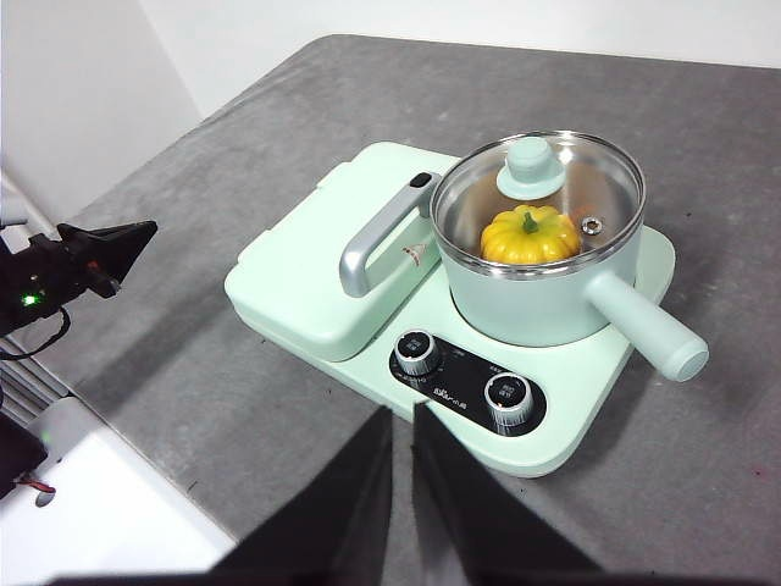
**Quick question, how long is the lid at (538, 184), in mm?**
Around 154 mm, longest side.

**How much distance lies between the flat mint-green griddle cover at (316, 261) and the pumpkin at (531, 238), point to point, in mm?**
I'd say 197 mm.

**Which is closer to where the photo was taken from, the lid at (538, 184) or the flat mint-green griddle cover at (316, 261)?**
The closer one is the lid.

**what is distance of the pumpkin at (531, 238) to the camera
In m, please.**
Somewhere near 0.439 m.

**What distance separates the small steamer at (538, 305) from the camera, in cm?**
I'd say 39.4 cm.

